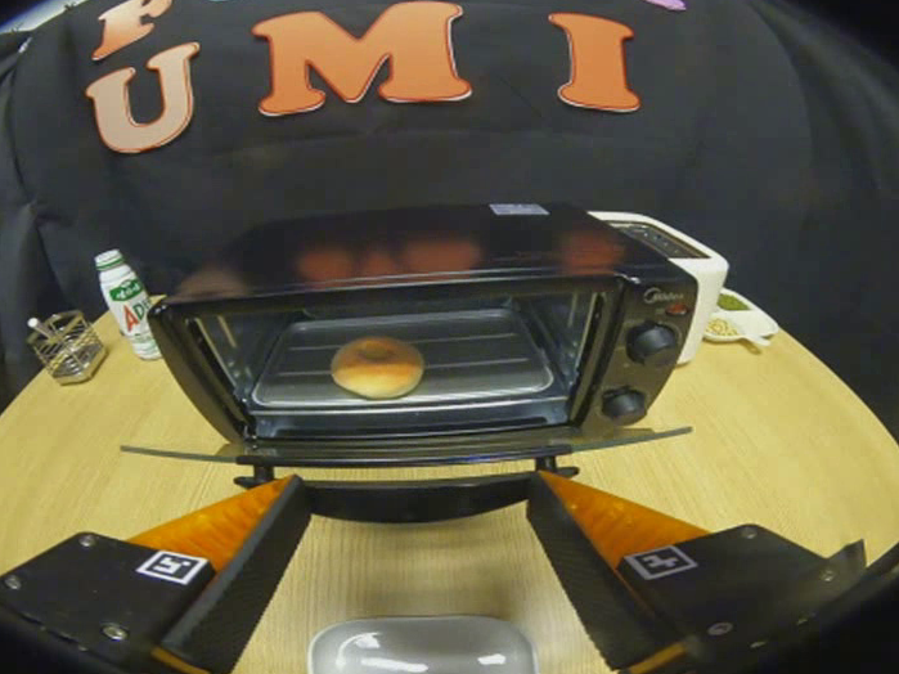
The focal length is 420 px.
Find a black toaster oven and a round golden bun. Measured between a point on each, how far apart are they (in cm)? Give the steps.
Black toaster oven: pixel (525, 331), depth ≈ 40.2 cm
Round golden bun: pixel (376, 369), depth ≈ 31.6 cm
Gap in the image plane ≈ 14.1 cm
Depth gap = 40.2 − 31.6 = 8.6 cm
Distance = √(gap in the image plane² + depth gap²) = √(14.1² + 8.6²) = 16.5 cm
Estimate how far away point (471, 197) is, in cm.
77.6
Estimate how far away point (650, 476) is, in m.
0.295
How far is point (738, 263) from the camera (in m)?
0.816
